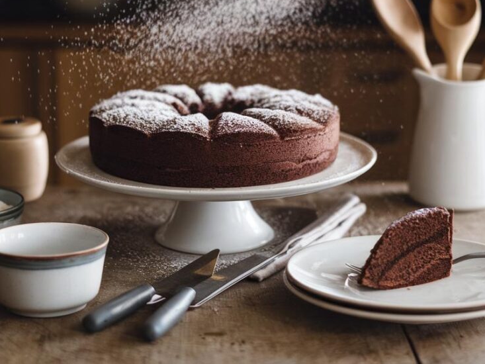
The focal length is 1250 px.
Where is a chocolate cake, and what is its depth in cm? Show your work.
Pixel: (213, 136)
Edges: (89, 136), (337, 133)
Size in the image = √((337 - 89)² + (136 - 133)²) = 248 px
True size ≈ 22.5 cm
Distance from the camera = focal length × true size / size in the image = 1250 × 22.5 / 248 = 113.4 cm
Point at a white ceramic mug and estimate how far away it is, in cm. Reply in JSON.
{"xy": [38, 265], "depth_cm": 94.4}
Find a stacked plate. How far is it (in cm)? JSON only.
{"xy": [417, 300], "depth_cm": 97.8}
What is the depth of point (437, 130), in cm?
126.1
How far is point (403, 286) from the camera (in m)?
1.003
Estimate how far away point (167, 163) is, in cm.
111.2
